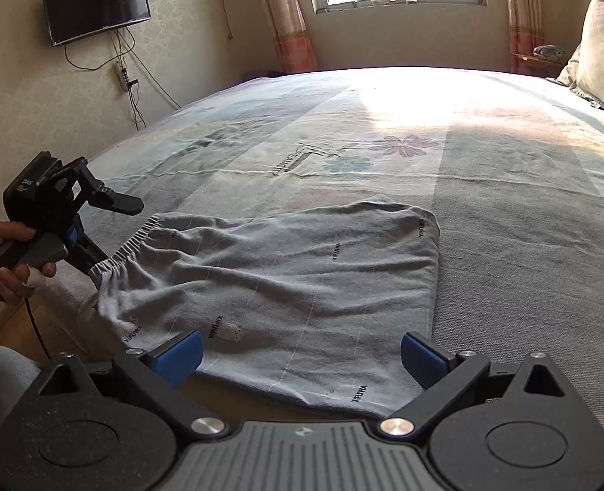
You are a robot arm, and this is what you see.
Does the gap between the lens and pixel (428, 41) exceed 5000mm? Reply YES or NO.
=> NO
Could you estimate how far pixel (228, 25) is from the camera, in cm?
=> The depth is 226.3cm.
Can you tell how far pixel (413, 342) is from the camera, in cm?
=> It's 11.6cm away.
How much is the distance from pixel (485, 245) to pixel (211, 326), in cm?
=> Just about 24.6cm.
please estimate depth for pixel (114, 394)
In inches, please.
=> Estimated at 3.0in.
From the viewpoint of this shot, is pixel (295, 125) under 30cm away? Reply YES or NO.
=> NO
